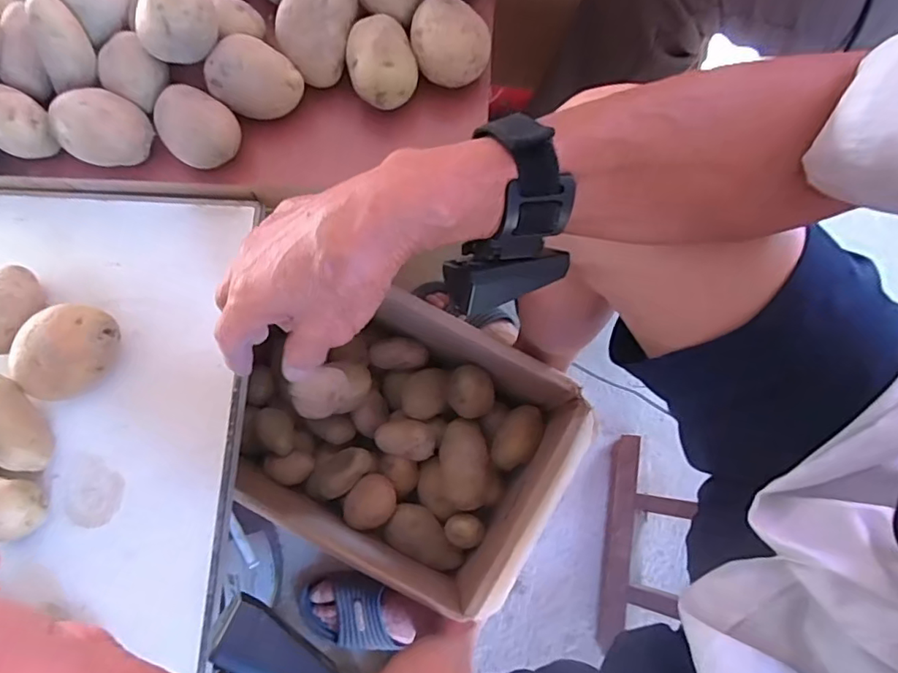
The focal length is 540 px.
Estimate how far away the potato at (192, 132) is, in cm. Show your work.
Edge pixels: (155, 102), (236, 155)
Actual size ≈ 7.6 cm
Size in the image = √((236 − 155)² + (155 − 102)²) = 97 px
Depth = focal length × actual size / size in the image = 540 × 7.6 / 97 = 42.3 cm
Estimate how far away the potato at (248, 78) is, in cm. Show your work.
Edge pixels: (212, 50), (294, 110)
Actual size ≈ 8.0 cm
Size in the image = √((294 − 212)² + (110 − 50)²) = 102 px
Depth = focal length × actual size / size in the image = 540 × 8.0 / 102 = 42.4 cm
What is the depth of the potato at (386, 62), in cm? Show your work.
Edge pixels: (382, 14), (382, 111)
Actual size ≈ 7.7 cm
Size in the image = 111 − 14 = 97 px
Depth = focal length × actual size / size in the image = 540 × 7.7 / 97 = 42.9 cm
